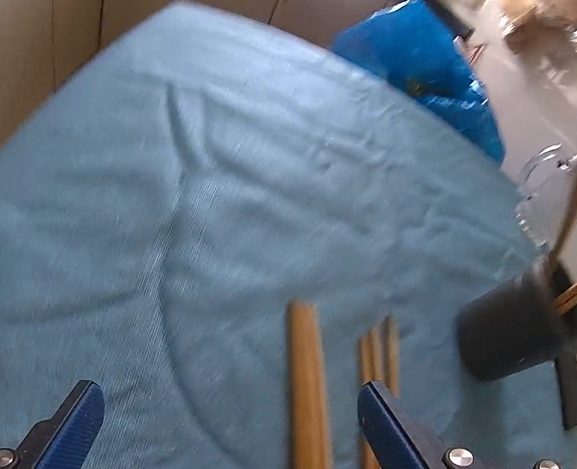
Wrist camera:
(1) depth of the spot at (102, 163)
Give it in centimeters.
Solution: Roughly 21.1 centimeters.
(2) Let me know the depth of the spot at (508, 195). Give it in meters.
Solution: 0.501 meters, roughly.
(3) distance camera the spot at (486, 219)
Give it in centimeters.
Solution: Depth: 40.4 centimeters.
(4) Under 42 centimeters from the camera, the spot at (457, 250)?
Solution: Yes
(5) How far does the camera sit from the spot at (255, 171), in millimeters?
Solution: The camera is 264 millimeters from the spot at (255, 171).
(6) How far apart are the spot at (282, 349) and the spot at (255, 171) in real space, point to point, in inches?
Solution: They're about 5.4 inches apart.
